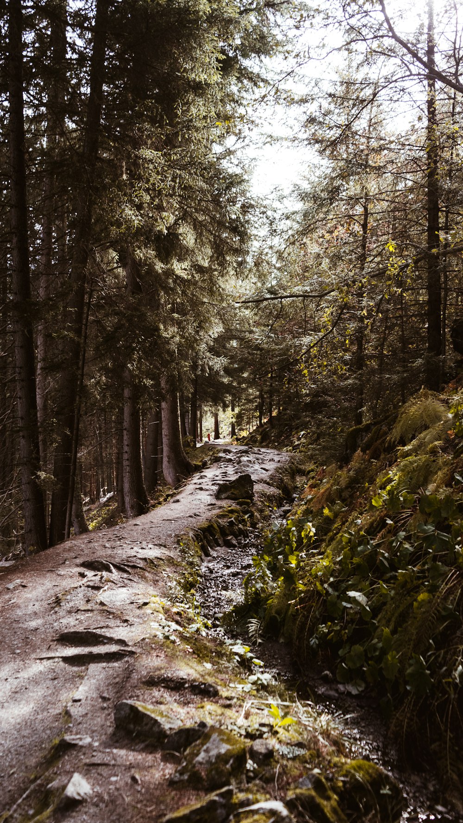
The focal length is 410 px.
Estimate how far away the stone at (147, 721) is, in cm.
230.3
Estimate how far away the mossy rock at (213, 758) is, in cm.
194.9
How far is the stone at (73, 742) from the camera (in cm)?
217.8
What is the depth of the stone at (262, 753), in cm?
204.7
